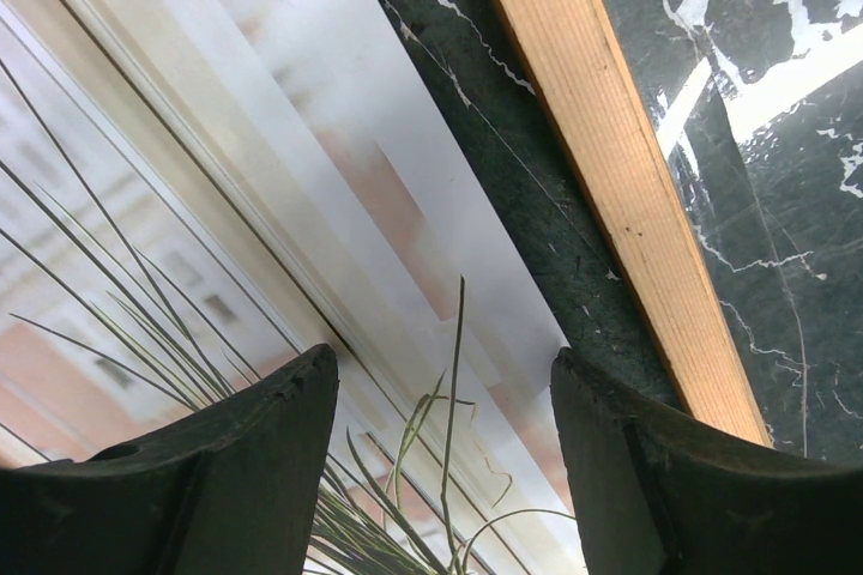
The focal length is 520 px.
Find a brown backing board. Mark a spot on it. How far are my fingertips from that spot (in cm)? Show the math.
Where the fingertips would meet: at (442, 354), depth ≈ 14.9 cm
Brown backing board: at (560, 29), depth ≈ 11.0 cm
Forward = object depth − fingertip depth = 11.0 − 14.9 = -3.9 cm
Right of the fingertips ≈ 2.6 cm
Down from the fingertips ≈ -7.4 cm
Straight-line distance = √(forward² + right² + down²) = √((-3.9)² + 2.6² + (-7.4)²) = 8.8 cm
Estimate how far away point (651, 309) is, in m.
0.14
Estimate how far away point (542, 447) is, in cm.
16.9
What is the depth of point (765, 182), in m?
0.13
